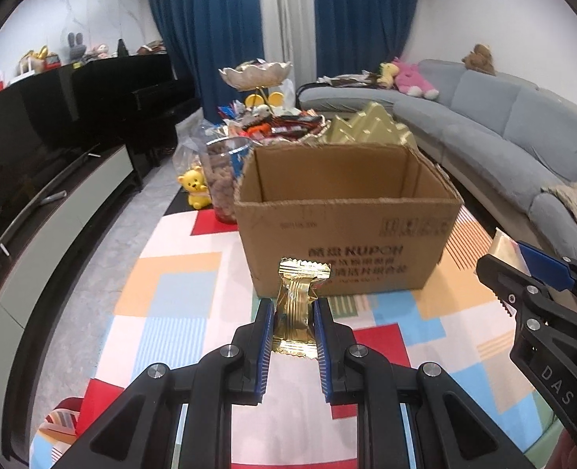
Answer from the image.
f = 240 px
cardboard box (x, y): (x=347, y=216)
